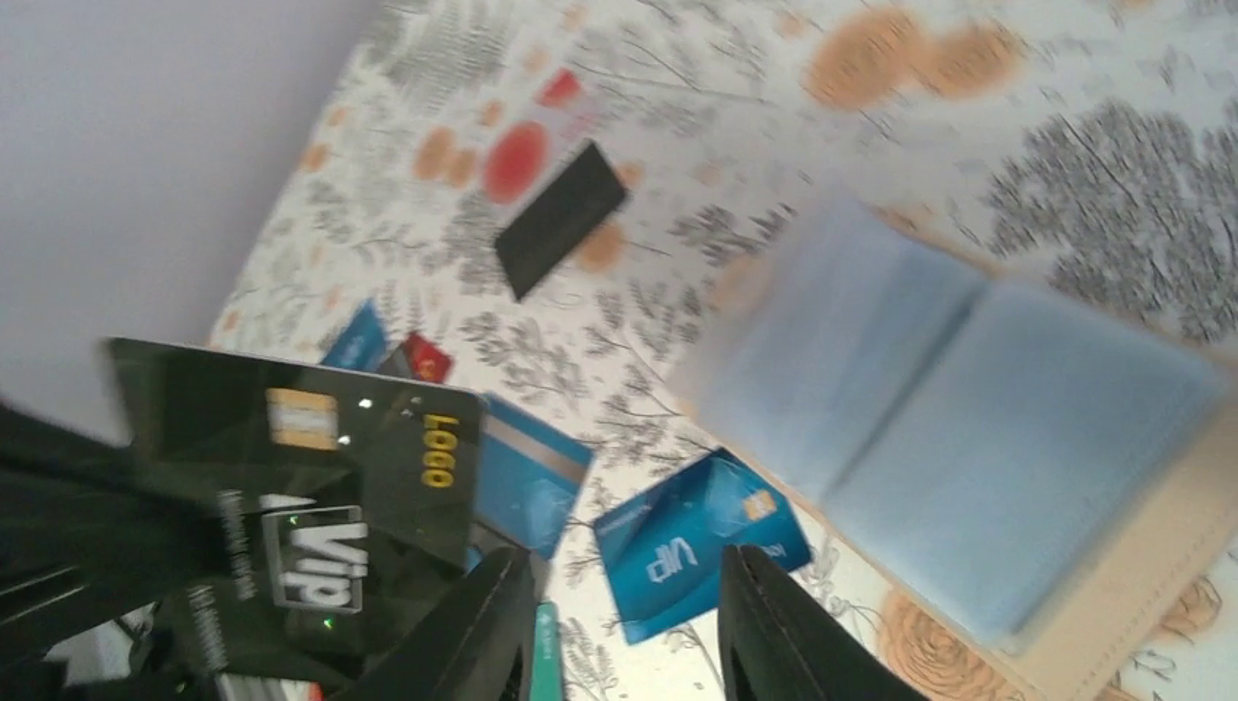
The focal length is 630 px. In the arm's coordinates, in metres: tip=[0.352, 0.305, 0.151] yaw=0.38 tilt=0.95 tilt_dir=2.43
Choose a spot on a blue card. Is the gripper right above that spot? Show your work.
Blue card: at (716, 507)
Where the gripper would land: (878, 585)
Error right in the picture ≈ -0.057 m
Error up in the picture ≈ 0.029 m
Picture right, in the arm's axes = (cos(yaw), sin(yaw)) = (cos(0.38), sin(0.38)) = (0.929, 0.371)
Picture up, in the arm's axes = (-sin(yaw), cos(yaw)) = (-0.371, 0.929)
Move = error right · picture right + error up · picture up = -0.057 · (0.929, 0.371) + 0.029 · (-0.371, 0.929) = (-0.064, 0.006) m
New position = tip + move = (0.352, 0.305) + (-0.064, 0.006) = (0.288, 0.311) m
Length of the move = √((-0.064)² + 0.006²) = 0.064 m
Lined up (within 0.02 m)? 0.064 ≥ 0.02, so no
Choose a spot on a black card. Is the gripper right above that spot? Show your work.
Black card: at (581, 196)
Where the gripper would land: (878, 585)
Error right in the picture ≈ -0.124 m
Error up in the picture ≈ 0.196 m
Picture right, in the arm's axes = (cos(yaw), sin(yaw)) = (cos(0.38), sin(0.38)) = (0.929, 0.371)
Picture up, in the arm's axes = (-sin(yaw), cos(yaw)) = (-0.371, 0.929)
Move = error right · picture right + error up · picture up = -0.124 · (0.929, 0.371) + 0.196 · (-0.371, 0.929) = (-0.188, 0.136) m
New position = tip + move = (0.352, 0.305) + (-0.188, 0.136) = (0.164, 0.441) m
Length of the move = √((-0.188)² + 0.136²) = 0.232 m
Lined up (within 0.02 m)? 0.232 ≥ 0.02, so no
